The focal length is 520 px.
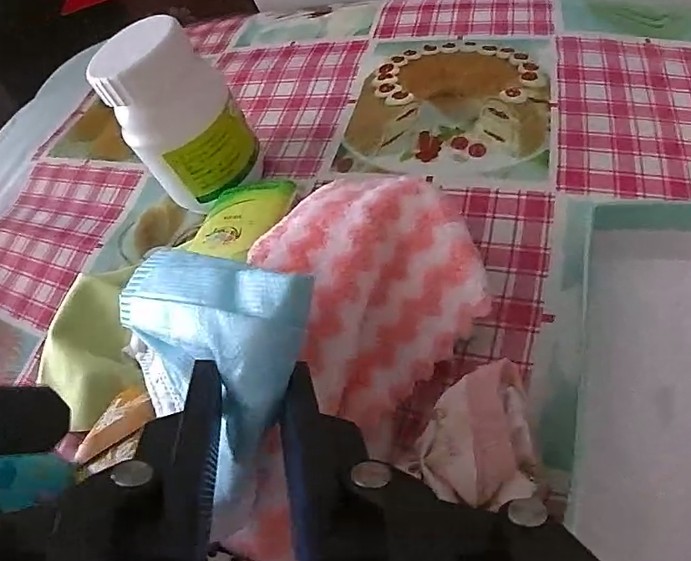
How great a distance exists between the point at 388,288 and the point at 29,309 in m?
0.23

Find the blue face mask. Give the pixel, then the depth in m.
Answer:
(228, 346), 0.115 m

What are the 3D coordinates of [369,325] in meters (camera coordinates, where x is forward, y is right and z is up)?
(0.161, 0.008, -0.014)

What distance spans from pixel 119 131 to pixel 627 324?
13.73 inches

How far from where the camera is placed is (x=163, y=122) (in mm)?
215

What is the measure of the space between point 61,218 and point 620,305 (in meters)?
0.33

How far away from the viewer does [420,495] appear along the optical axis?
0.08 meters

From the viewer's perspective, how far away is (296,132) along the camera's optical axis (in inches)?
11.52

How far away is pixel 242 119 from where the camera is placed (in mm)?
250

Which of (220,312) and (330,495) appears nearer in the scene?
(330,495)

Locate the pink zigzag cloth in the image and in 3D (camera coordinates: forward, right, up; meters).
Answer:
(384, 286), at (0.166, 0.013, -0.002)

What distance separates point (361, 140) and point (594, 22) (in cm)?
17.5

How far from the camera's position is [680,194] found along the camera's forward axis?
0.643ft

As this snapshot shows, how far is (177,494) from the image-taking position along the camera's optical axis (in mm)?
77

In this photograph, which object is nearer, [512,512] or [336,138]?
[512,512]

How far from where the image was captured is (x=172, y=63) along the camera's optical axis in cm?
20.1

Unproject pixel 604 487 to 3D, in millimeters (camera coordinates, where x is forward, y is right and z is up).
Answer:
(145, 88, -68)

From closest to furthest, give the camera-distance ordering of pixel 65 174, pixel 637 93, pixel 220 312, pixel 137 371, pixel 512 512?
1. pixel 512 512
2. pixel 220 312
3. pixel 137 371
4. pixel 637 93
5. pixel 65 174

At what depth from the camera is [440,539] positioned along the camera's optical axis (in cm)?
6.9
